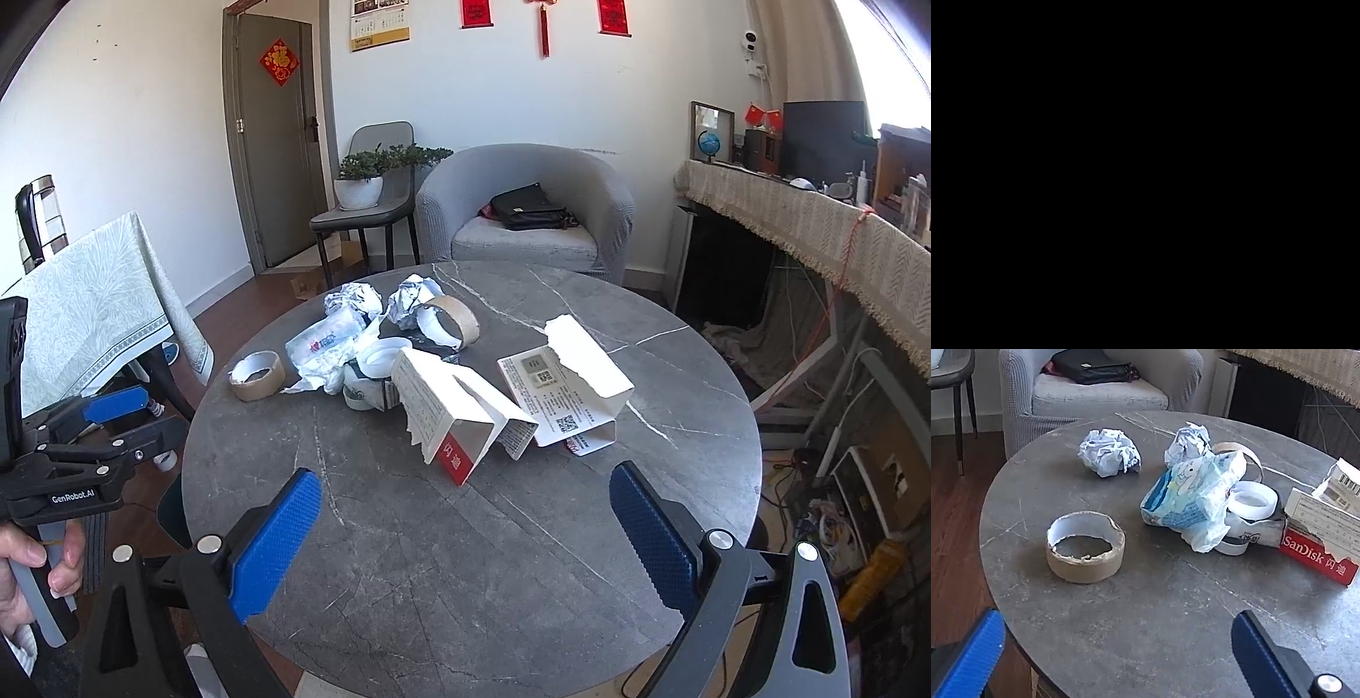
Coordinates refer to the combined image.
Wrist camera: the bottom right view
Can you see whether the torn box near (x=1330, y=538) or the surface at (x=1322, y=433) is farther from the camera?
surface at (x=1322, y=433)
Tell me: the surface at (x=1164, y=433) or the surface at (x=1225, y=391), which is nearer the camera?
surface at (x=1164, y=433)
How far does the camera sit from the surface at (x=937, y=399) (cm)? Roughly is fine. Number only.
141
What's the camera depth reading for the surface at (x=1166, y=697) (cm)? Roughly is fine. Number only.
15
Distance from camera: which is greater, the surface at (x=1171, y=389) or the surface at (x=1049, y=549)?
surface at (x=1171, y=389)
